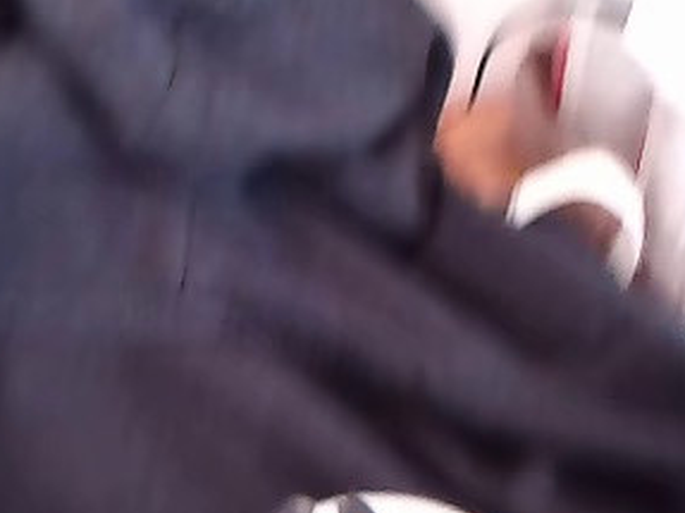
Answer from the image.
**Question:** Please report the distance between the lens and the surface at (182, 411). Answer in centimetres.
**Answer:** 37.2 centimetres from the camera.

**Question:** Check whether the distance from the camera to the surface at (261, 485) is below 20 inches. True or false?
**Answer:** True.

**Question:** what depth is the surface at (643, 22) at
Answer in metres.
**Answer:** I'd estimate 0.415 metres.

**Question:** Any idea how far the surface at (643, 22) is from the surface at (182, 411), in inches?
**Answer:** Around 8.8 inches.

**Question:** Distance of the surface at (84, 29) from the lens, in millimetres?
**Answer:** Roughly 359 millimetres from the viewpoint.

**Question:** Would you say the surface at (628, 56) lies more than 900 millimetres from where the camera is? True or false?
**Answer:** False.

